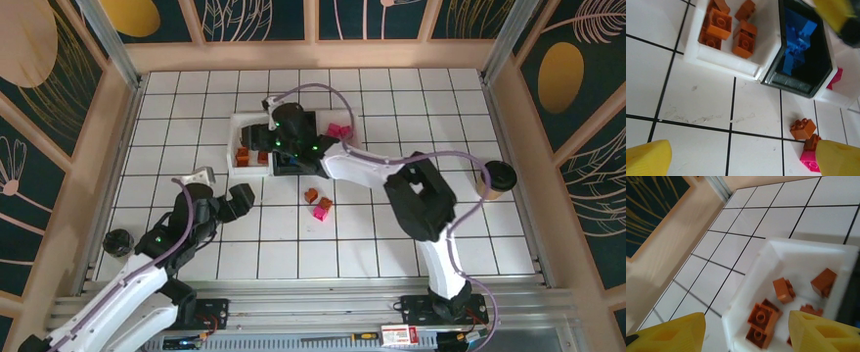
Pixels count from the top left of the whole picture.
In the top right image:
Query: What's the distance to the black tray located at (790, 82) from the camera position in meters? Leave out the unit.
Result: 0.268
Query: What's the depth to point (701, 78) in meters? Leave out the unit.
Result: 0.231
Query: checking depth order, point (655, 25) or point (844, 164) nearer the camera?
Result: point (844, 164)
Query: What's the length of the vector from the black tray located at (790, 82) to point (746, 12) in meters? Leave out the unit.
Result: 0.152
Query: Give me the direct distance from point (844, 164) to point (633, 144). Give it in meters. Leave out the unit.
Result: 0.191
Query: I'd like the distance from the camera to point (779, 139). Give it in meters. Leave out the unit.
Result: 0.265
